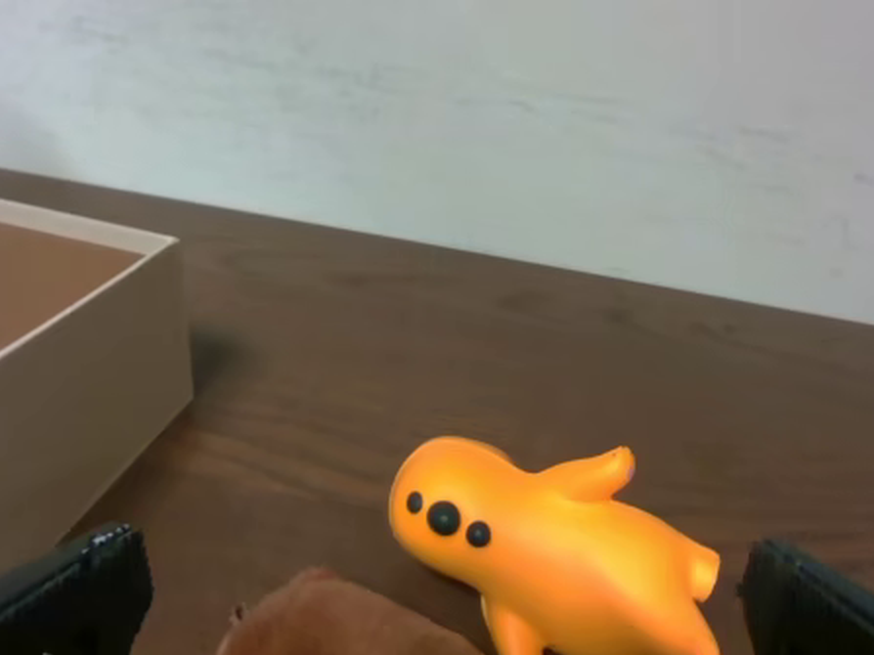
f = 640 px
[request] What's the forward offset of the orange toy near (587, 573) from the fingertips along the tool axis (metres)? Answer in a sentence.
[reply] In the pointing direction, the distance still to close between the jaws and the orange toy near (587, 573) is 0.109 metres.
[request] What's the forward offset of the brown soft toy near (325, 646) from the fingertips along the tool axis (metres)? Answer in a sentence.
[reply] In the pointing direction, the distance still to close between the jaws and the brown soft toy near (325, 646) is 0.066 metres.
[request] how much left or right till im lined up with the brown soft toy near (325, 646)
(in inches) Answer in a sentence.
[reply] The lateral move that lines the hand up with the brown soft toy near (325, 646) is 1.4 inches left.
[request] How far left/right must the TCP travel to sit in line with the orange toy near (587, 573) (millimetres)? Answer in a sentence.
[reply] Seen from the wrist camera, the orange toy near (587, 573) is offset from the fingertips by 54 millimetres right.
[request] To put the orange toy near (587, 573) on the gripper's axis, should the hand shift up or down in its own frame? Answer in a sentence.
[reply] In gripper coordinates, the vertical direction toward the orange toy near (587, 573) is down.
